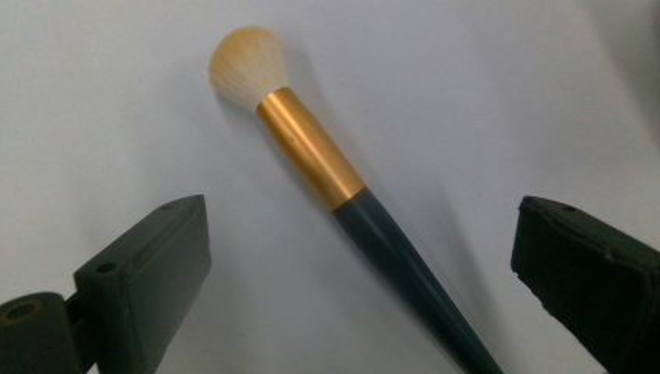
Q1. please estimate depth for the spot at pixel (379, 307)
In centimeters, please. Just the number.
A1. 13.2

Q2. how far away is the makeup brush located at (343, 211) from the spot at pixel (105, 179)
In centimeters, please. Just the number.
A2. 10.2

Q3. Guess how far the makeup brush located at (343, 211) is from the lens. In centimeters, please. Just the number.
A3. 12.0

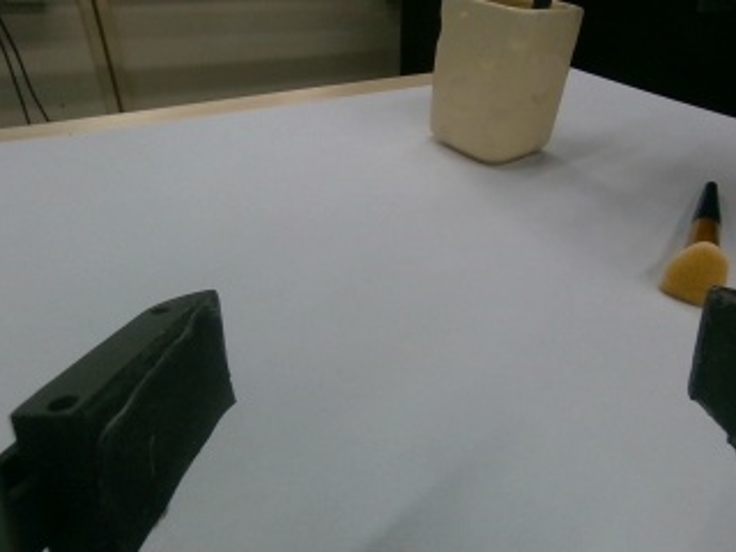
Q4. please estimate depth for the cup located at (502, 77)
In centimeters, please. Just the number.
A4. 33.3

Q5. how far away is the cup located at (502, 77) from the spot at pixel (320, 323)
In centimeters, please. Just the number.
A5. 22.1

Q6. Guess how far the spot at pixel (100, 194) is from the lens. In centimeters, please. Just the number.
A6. 31.1

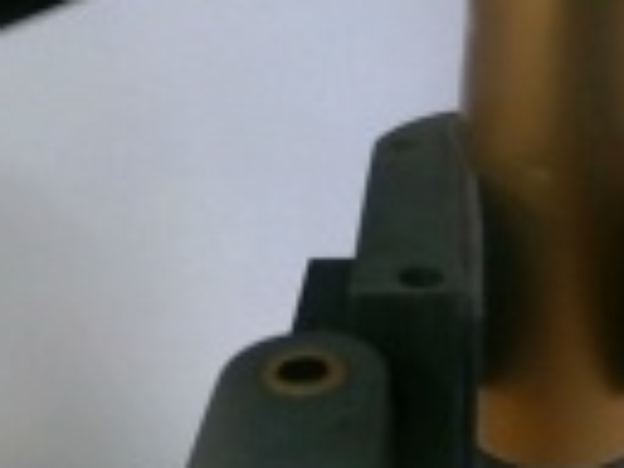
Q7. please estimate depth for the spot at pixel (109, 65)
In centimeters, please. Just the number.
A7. 48.0

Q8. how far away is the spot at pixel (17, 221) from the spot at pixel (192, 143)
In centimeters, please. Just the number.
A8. 6.9

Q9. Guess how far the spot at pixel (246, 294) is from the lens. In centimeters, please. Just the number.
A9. 34.1

